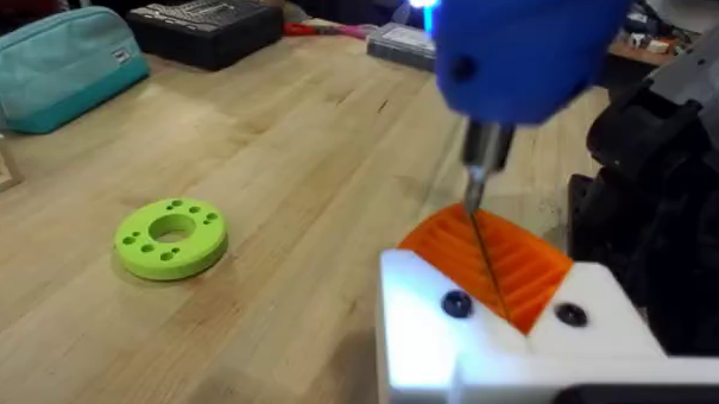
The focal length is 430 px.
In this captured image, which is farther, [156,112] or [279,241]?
[156,112]

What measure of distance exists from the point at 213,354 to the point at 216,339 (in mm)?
13

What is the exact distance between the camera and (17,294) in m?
0.327

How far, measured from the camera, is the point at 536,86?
8.3cm

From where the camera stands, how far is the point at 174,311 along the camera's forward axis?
331mm

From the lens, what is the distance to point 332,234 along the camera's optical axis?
16.50 inches

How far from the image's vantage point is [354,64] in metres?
0.782

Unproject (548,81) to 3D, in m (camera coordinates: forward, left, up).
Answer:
(0.082, -0.036, 0.023)

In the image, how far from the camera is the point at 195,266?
1.159 feet

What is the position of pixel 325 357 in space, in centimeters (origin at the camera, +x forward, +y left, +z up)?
(31.5, 2.5, -11.3)

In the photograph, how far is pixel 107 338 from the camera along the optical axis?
0.307 metres

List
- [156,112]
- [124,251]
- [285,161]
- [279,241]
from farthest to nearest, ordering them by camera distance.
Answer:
[156,112], [285,161], [279,241], [124,251]

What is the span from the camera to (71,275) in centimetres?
34.7

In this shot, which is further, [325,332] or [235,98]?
[235,98]

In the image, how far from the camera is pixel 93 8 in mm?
569

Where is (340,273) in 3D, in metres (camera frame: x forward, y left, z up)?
(0.381, 0.017, -0.063)

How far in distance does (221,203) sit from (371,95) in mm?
341

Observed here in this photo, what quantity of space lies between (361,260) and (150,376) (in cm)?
18.8

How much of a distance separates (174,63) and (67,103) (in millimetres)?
215

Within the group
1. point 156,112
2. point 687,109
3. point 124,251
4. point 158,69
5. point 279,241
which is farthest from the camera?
point 158,69

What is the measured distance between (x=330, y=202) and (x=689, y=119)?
311 millimetres

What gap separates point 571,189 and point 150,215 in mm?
448

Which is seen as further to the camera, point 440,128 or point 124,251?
point 440,128
